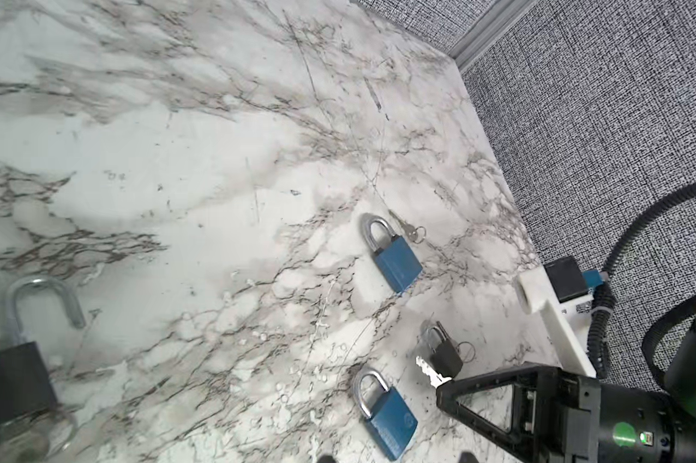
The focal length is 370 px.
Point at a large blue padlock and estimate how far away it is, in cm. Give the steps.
Position in the image: (388, 419)
Edge pixels: (366, 422), (402, 398)
Span in the image = √((402 − 366)² + (422 − 398)²) = 43 px
Physical span ≈ 3.4 cm
Distance from the camera = focal length × physical span / span in the image = 370 × 3.4 / 43 = 29.3 cm
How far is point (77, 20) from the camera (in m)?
0.236
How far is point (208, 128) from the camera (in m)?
0.273
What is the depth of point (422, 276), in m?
0.386
